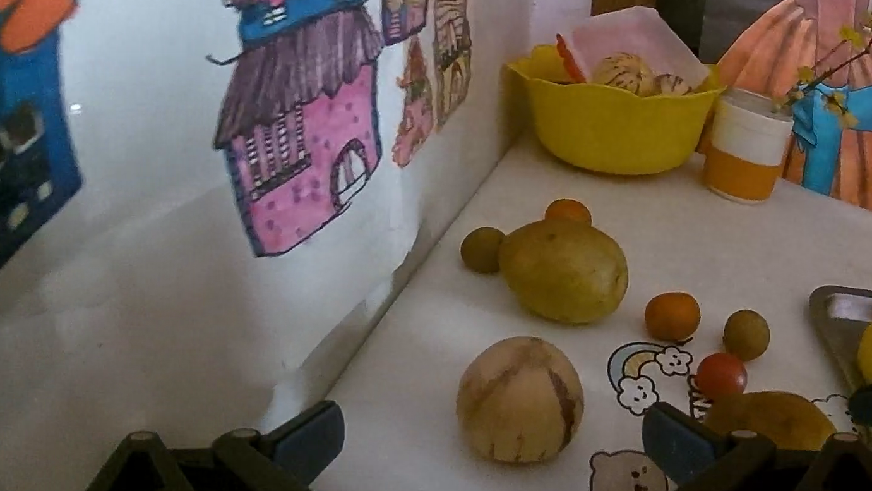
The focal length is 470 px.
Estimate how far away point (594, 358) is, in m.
0.226
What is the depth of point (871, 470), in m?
0.062
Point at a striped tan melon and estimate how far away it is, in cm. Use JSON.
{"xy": [520, 408], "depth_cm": 15.4}
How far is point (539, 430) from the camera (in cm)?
15.4
